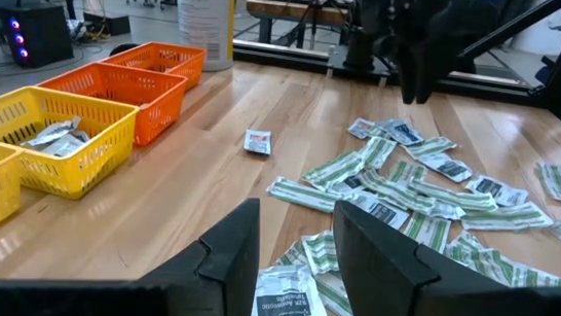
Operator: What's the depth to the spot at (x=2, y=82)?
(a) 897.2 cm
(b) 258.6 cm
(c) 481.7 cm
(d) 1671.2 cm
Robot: b
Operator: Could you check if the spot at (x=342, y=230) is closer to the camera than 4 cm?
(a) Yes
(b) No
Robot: b
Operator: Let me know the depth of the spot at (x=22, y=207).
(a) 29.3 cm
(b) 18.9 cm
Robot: a
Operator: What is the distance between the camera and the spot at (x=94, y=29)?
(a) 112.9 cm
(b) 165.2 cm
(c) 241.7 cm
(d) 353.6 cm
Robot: d
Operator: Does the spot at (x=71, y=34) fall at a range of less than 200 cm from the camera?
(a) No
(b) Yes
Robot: a
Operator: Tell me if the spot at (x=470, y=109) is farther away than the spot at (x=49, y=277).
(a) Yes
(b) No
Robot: a
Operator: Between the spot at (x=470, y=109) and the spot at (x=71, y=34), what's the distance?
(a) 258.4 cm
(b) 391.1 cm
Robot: b
